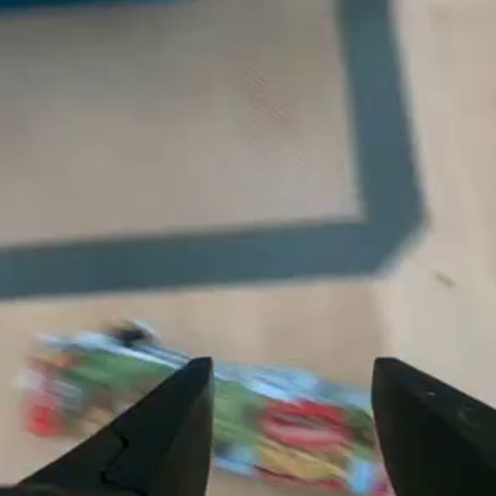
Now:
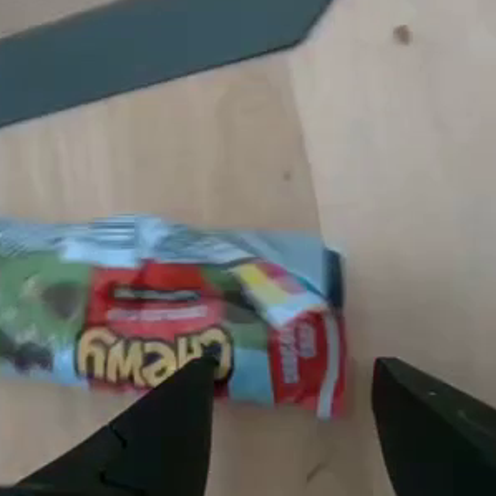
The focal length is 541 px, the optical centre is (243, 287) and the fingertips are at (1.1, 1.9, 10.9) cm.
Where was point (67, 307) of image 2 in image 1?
[248, 422]
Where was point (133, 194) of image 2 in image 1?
[276, 352]
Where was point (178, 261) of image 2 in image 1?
[321, 401]
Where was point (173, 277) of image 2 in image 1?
[317, 411]
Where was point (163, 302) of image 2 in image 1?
[308, 426]
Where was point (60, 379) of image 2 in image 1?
[235, 468]
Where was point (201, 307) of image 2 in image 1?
[333, 432]
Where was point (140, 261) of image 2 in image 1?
[294, 397]
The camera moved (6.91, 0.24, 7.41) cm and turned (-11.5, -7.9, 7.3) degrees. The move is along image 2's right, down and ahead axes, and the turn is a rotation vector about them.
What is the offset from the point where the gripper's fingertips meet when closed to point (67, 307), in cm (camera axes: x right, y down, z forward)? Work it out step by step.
In image 1: (248, 422)
Lens distortion: small
With the camera's turn undone = (248, 422) rotated by (11.5, 7.9, -7.3) degrees = (332, 305)
Shift in x = 332 - 67 = 265 px
Pixels from centre = 332 - 243 = 89 px
Depth = (focal length · move right - pixels from centre · move ahead) / shift = (541 · 6.91 - 89 · 7.41) / 265 = (3738.31 - 659.49) / 265 = 3078.82 / 265 = 11.6 cm
Right of the camera = (x - centre x) · depth / focal length = (67 - 243) · 11.6 / 541 = -3.8 cm
Down from the camera = (y - centre y) · depth / focal length = (307 - 287) · 11.6 / 541 = 0.4 cm
Offset = (right, down, depth) - fingertips = (-3.8, 0.4, 11.6) - (1.1, 1.9, 10.9) = (-4.9, -1.5, 0.7) cm
Between the fingers? maybe
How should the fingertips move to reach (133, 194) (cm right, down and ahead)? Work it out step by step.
In image 1: (276, 352)
Lens distortion: small
With the camera's turn undone = (276, 352) rotated by (11.5, 7.9, -7.3) degrees = (353, 234)
Shift in x = 353 - 133 = 220 px
Pixels from centre = 353 - 243 = 110 px
Depth = (focal length · move right - pixels from centre · move ahead) / shift = (541 · 6.91 - 110 · 7.41) / 220 = (3738.31 - 815.1) / 220 = 2923.21 / 220 = 13.3 cm
Right of the camera = (x - centre x) · depth / focal length = (133 - 243) · 13.3 / 541 = -2.7 cm
Down from the camera = (y - centre y) · depth / focal length = (194 - 287) · 13.3 / 541 = -2.3 cm
Offset = (right, down, depth) - fingertips = (-2.7, -2.3, 13.3) - (1.1, 1.9, 10.9) = (-3.8, -4.2, 2.4) cm
Between the fingers? no
